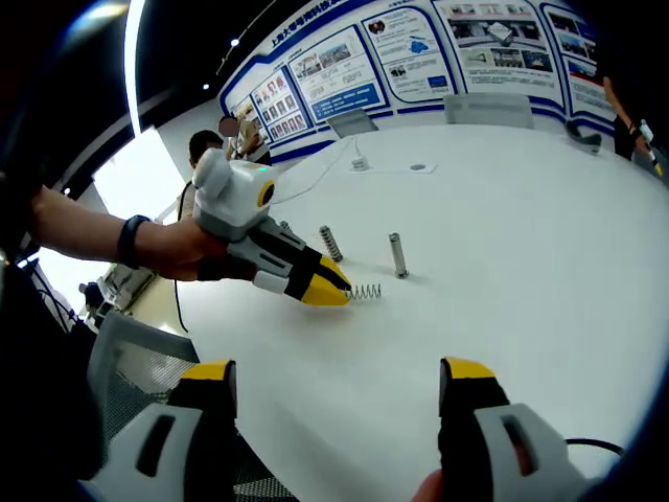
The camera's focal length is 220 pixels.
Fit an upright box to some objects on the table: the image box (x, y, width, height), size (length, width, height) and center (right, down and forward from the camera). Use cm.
- metal bolt: [389, 232, 20, 47], [1.3, 1.1, 5.6], [7.2, 0.8, 23.9] cm

